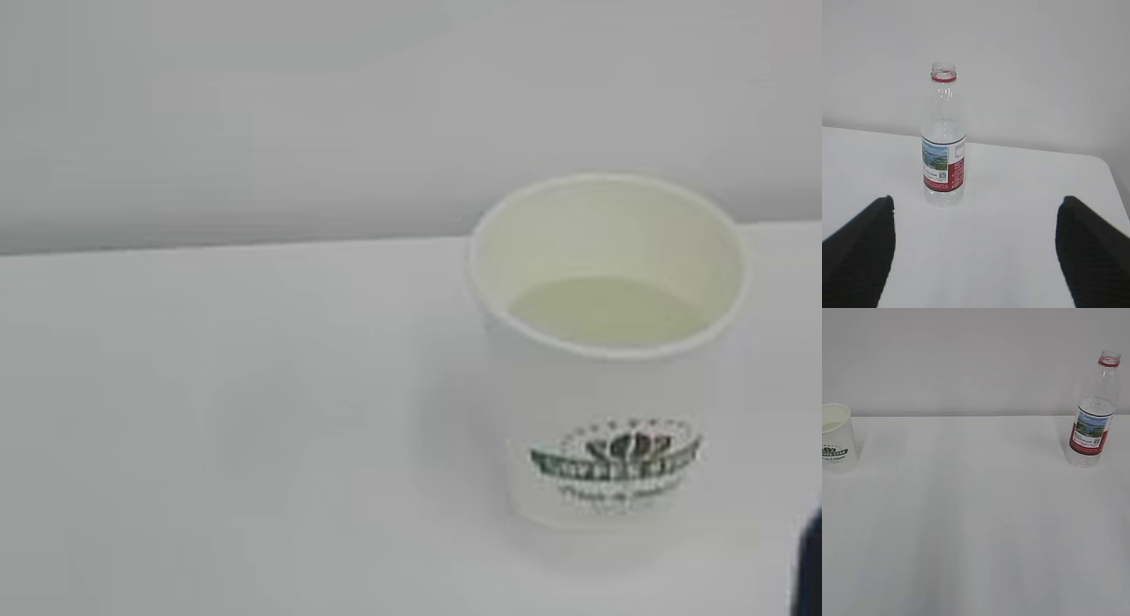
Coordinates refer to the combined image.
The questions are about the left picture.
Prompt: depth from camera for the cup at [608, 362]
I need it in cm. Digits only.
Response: 42

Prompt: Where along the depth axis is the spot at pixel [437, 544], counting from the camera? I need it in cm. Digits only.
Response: 52

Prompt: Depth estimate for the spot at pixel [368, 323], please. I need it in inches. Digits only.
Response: 24

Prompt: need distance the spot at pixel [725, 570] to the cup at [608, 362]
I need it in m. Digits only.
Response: 0.12

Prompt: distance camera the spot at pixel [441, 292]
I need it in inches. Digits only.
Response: 25

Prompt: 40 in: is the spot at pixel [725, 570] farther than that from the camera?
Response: no

